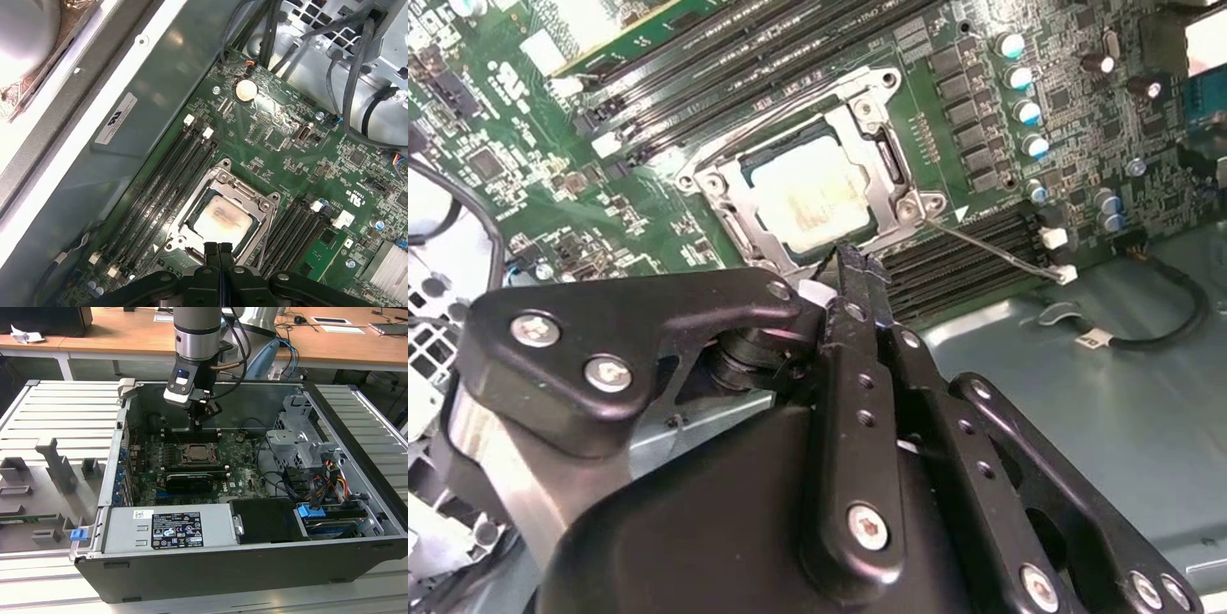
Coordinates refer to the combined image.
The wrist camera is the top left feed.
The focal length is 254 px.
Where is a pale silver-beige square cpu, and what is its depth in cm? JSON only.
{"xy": [220, 221], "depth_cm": 22.8}
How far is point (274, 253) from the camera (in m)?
0.231
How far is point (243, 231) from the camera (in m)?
0.227
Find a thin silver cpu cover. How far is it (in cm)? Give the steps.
Pixel: (245, 192)
Edge pixels: (188, 198), (256, 244)
Apparent span = √((256 - 188)² + (244 - 198)²) = 82 px
Actual span ≈ 7.6 cm
Depth = focal length · actual span / apparent span = 254 · 7.6 / 82 = 23.5 cm
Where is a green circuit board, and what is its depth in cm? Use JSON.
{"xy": [280, 137], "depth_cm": 23.9}
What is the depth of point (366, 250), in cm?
23.4
